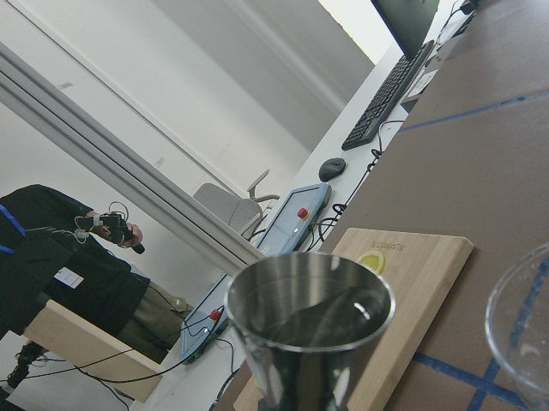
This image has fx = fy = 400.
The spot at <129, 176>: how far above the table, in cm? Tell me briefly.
Measured up from the table, the spot at <129, 176> is at 32.5 cm.
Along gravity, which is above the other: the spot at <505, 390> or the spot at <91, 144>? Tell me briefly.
Of the spot at <505, 390> and the spot at <91, 144>, the spot at <91, 144> is higher.
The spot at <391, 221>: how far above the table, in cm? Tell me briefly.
Relative to the table, the height of the spot at <391, 221> is 0.0 cm.
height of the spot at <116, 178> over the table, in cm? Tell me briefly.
Measured up from the table, the spot at <116, 178> is at 33.6 cm.
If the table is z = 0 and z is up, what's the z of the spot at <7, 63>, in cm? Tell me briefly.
Measured up from the table, the spot at <7, 63> is at 53.5 cm.
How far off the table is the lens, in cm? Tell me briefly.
The lens's height over the table is 33.3 cm.
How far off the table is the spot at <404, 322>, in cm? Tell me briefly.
Measured up from the table, the spot at <404, 322> is at 1.6 cm.
